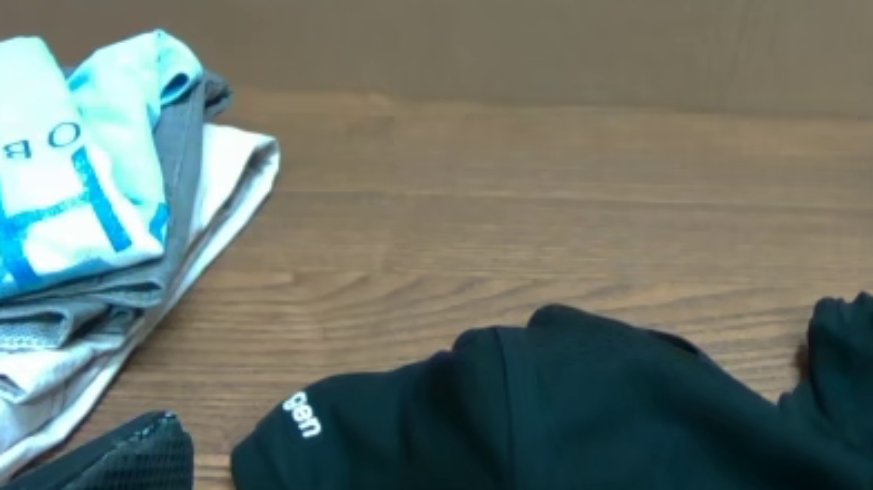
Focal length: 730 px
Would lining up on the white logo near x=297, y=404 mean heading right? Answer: No.
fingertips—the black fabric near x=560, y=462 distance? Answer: 5.1 in.
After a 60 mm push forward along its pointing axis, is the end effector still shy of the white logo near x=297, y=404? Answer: Yes.
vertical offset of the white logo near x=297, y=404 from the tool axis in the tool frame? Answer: 4.8 in down.
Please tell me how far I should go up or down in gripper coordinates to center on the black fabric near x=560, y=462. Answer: 3.7 in down.
